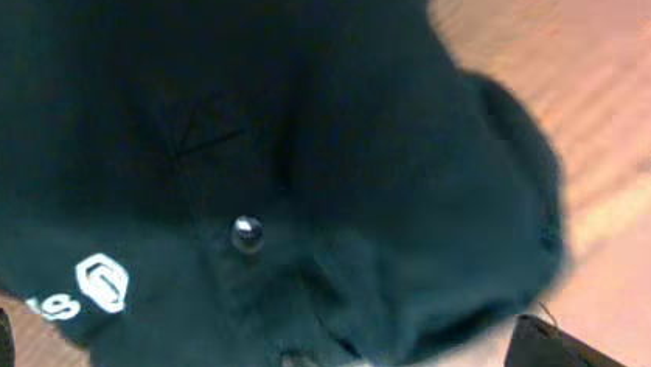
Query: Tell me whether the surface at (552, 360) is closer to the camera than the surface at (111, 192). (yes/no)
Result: Yes
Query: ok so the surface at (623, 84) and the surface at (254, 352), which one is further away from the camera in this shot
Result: surface at (623, 84)
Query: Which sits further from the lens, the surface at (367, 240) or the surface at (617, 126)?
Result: surface at (617, 126)
